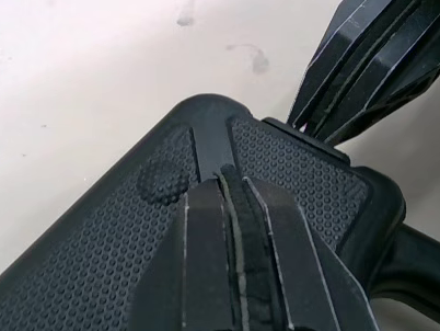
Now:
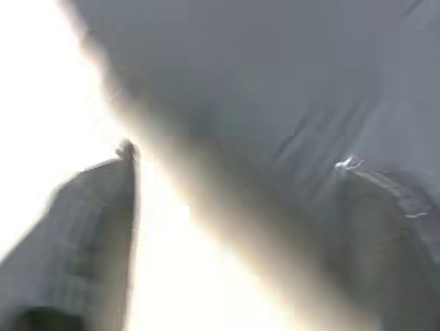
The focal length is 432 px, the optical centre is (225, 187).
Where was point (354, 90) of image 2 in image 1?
out of view
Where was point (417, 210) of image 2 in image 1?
moved
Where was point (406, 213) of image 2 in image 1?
moved
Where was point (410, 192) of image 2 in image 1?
moved
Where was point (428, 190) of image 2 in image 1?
moved
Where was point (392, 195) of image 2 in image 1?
moved
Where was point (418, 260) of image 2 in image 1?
on the gripper
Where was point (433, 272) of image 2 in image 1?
on the gripper
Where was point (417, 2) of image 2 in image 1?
out of view
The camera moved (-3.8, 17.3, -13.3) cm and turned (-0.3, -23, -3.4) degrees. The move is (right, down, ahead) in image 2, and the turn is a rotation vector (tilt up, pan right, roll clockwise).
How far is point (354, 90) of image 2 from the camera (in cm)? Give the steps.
Match in image 1: out of view, so can't triangulate
Depth by eye ≈ 17.8 cm
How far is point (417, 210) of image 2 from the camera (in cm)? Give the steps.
Match in image 1: it moved, so can't triangulate
Depth by eye ≈ 7.1 cm
